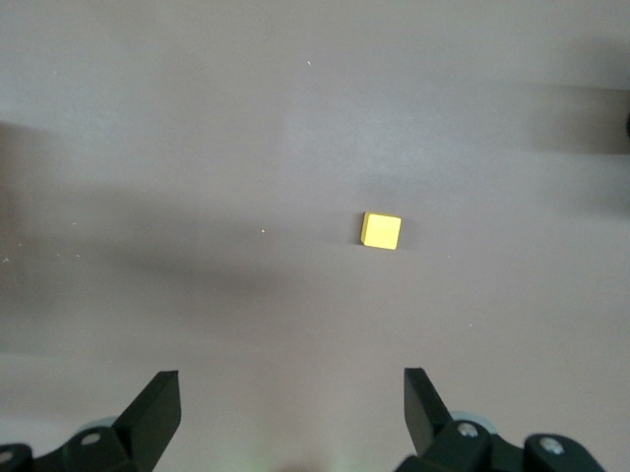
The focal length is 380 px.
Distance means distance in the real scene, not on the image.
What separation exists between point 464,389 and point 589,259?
0.309 meters

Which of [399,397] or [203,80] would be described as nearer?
[203,80]

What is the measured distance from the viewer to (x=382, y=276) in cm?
64.2

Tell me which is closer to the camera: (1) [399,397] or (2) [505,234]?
(2) [505,234]

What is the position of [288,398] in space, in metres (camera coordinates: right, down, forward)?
(-0.051, 0.288, 0.677)

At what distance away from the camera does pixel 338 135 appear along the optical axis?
607 mm

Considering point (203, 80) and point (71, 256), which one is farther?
point (71, 256)

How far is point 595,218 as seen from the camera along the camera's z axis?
625mm

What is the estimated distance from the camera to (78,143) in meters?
0.609

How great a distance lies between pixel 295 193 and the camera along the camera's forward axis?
0.621m

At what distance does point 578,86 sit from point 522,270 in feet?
1.002

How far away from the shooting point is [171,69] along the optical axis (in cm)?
59.1

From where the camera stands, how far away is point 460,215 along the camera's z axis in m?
0.626

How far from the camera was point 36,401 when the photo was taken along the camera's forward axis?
680mm

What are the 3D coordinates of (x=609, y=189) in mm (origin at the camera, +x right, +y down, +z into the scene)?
(479, -79, 618)

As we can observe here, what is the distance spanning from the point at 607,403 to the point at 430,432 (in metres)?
0.781

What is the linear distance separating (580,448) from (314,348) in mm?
588
